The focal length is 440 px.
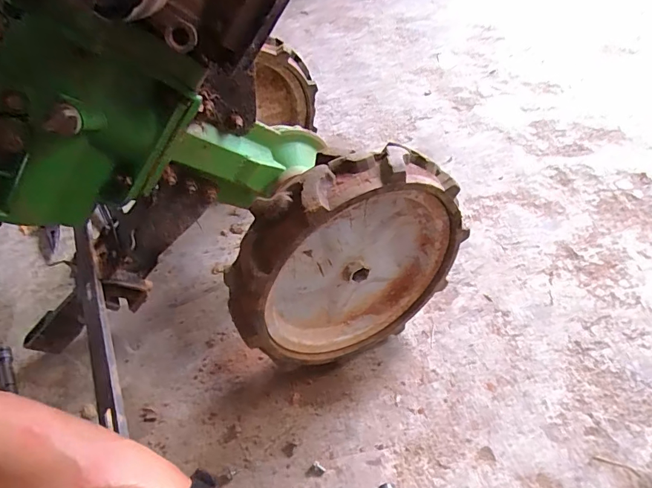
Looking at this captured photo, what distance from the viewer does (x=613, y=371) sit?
0.61 meters

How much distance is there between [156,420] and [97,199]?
1.037 ft

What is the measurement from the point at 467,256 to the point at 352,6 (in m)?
1.18

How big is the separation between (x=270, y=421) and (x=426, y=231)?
33.8 cm

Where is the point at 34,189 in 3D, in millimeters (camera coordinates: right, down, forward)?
(-322, -61, 482)

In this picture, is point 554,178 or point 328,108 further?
point 328,108

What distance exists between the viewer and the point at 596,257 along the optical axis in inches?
29.03

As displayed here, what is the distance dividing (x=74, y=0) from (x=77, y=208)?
0.25 metres

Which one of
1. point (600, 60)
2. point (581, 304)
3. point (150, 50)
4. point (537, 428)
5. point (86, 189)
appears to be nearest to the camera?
point (150, 50)

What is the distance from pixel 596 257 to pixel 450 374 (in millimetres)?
342

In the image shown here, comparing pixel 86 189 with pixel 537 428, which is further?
pixel 537 428

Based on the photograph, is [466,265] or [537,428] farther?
[466,265]

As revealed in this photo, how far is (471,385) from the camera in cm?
61.1

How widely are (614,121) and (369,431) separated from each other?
2.930ft

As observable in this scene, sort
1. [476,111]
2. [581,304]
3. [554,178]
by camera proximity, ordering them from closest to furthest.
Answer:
[581,304] → [554,178] → [476,111]

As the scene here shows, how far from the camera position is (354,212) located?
1.663 ft

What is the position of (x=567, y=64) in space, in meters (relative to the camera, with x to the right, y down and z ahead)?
(0.646, -0.480, 1.167)

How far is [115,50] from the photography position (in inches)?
16.89

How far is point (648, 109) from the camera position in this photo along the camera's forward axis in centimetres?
100.4

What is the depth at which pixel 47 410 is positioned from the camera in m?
0.32

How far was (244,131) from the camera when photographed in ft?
2.03

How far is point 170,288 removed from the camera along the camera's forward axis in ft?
2.51

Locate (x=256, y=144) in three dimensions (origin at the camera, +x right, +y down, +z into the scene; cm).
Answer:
(-10.3, -14.7, 64.2)
